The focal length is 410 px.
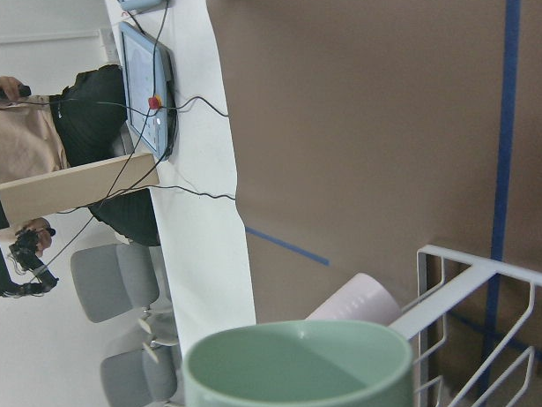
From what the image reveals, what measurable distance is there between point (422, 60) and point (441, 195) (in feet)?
0.41

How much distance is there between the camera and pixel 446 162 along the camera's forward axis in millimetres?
370

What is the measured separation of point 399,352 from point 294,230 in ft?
1.34

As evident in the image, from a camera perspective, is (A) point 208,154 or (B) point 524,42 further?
(A) point 208,154

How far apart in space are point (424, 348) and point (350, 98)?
27.4 centimetres

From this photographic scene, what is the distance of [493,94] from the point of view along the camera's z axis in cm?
32.9

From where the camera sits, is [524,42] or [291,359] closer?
[291,359]

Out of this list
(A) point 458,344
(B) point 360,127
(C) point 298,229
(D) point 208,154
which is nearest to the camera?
(A) point 458,344

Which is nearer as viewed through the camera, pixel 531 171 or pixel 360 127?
pixel 531 171

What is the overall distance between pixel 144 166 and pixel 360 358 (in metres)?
0.98

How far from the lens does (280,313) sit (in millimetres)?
616

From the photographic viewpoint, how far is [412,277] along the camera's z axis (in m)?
0.42

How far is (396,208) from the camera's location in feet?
1.39

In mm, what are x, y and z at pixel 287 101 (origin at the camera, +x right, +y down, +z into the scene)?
(22, -132, 535)

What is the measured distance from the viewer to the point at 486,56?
33.0cm

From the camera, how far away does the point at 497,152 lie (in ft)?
1.09

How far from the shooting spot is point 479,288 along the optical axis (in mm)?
361

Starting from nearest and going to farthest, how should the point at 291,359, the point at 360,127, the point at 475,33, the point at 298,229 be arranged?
the point at 291,359 → the point at 475,33 → the point at 360,127 → the point at 298,229

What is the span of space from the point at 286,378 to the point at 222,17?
0.58 m

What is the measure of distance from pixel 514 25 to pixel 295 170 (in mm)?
291

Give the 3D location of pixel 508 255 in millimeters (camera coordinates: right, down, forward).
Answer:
(196, 43, 338)

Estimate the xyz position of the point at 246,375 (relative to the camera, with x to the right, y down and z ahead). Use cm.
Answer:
(-1.0, 7.0, 16.6)

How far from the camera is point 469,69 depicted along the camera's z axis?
0.34 meters
